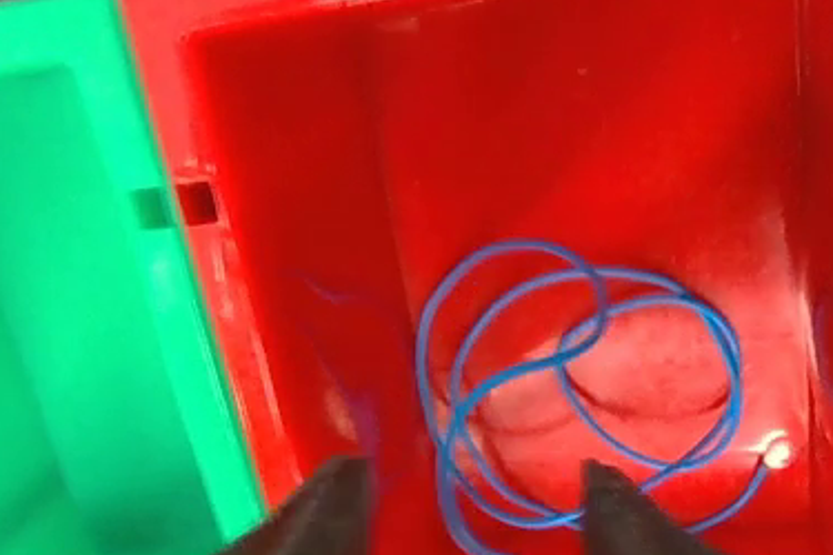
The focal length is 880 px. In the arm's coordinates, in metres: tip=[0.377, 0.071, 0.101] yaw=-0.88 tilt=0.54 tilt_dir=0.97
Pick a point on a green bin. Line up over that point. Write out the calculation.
Green bin: at (14, 449)
Going straight down, the gripper lands at: (527, 335)
Gap right in the picture ≈ -0.145 m
Gap up in the picture ≈ -0.039 m
Picture right, in the arm's axes = (cos(yaw), sin(yaw)) = (cos(-0.88), sin(-0.88)) = (0.637, -0.771)
Picture up, in the arm's axes = (-sin(yaw), cos(yaw)) = (0.771, 0.637)
Move = gap right * picture right + gap up * picture up = -0.145 * (0.637, -0.771) + (-0.039) * (0.771, 0.637) = (-0.122, 0.087) m
New position = tip + move = (0.377, 0.071) + (-0.122, 0.087) = (0.255, 0.158) m
Distance to move = sqrt((-0.122)^2 + 0.087^2) = 0.150 m
Lined up already (within 0.02 m)? 0.150 >= 0.02, so no
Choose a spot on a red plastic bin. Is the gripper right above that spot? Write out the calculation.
Red plastic bin: at (691, 76)
Going straight down, the gripper lands at: (527, 335)
Gap right in the picture ≈ 0.036 m
Gap up in the picture ≈ 0.064 m
Picture right, in the arm's axes = (cos(yaw), sin(yaw)) = (cos(-0.88), sin(-0.88)) = (0.637, -0.771)
Picture up, in the arm's axes = (-sin(yaw), cos(yaw)) = (0.771, 0.637)
Move = gap right * picture right + gap up * picture up = 0.036 * (0.637, -0.771) + 0.064 * (0.771, 0.637) = (0.072, 0.013) m
New position = tip + move = (0.377, 0.071) + (0.072, 0.013) = (0.449, 0.084) m
Distance to move = sqrt(0.072^2 + 0.013^2) = 0.073 m
Lined up (within 0.02 m)? 0.073 >= 0.02, so no
